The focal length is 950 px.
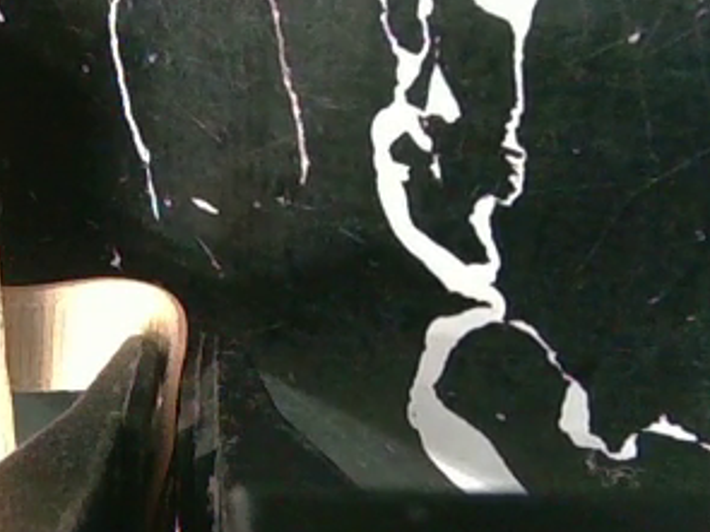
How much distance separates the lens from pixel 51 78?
0.463 ft

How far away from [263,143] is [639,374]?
0.056 meters

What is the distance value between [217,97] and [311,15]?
2.0 cm

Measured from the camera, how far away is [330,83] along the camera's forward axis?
0.391 ft

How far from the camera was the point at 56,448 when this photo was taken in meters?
0.091

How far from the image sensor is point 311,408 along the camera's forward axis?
0.506 ft

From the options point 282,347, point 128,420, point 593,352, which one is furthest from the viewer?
point 282,347

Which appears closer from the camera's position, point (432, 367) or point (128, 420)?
point (128, 420)

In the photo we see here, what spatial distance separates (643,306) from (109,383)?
0.065 m

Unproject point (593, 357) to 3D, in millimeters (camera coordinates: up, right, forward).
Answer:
(-11, 29, 124)

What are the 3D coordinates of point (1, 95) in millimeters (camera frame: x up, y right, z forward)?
(28, -58, 148)

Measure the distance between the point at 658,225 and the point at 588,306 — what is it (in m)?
0.015

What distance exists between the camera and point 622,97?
0.104m

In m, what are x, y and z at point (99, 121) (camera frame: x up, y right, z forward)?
(0.022, -0.039, 0.141)

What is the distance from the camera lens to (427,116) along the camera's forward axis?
4.56 inches

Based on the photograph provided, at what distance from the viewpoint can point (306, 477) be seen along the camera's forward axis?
0.284ft

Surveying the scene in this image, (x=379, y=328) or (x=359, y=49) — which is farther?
(x=379, y=328)

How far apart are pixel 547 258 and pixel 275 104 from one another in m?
0.040

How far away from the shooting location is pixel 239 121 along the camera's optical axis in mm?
129

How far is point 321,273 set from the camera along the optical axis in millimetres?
137

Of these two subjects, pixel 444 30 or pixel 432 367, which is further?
pixel 432 367

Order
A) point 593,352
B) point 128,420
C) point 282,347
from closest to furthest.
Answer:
point 128,420, point 593,352, point 282,347

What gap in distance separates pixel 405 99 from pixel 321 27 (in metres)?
0.014
